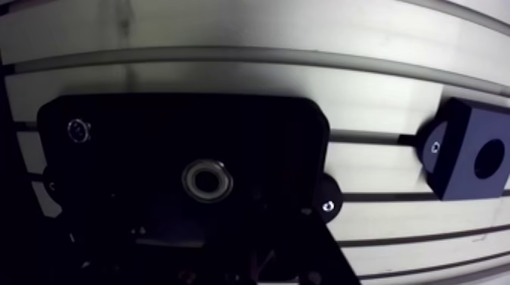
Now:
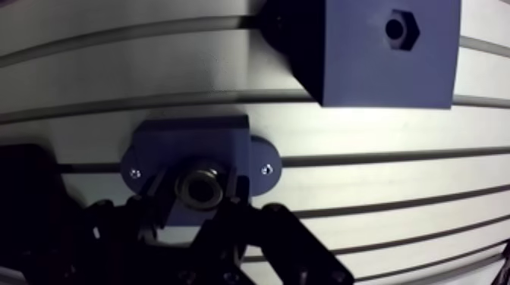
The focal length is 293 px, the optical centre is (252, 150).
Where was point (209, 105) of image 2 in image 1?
[493, 94]
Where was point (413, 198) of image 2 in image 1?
out of view
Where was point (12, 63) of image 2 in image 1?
out of view
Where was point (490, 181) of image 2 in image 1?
out of view
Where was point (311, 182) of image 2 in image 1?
out of view
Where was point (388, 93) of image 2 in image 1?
out of view
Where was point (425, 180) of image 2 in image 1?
out of view
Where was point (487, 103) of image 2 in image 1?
out of view
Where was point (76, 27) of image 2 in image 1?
out of view
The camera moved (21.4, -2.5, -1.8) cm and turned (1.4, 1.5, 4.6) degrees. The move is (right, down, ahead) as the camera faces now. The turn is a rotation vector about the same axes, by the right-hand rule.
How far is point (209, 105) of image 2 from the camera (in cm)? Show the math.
Same point in image 1: (493, 94)
Lens distortion: too large to triangulate
Depth ≈ 19.4 cm
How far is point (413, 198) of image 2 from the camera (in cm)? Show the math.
Same point in image 1: out of view, so can't triangulate
Depth ≈ 23.6 cm
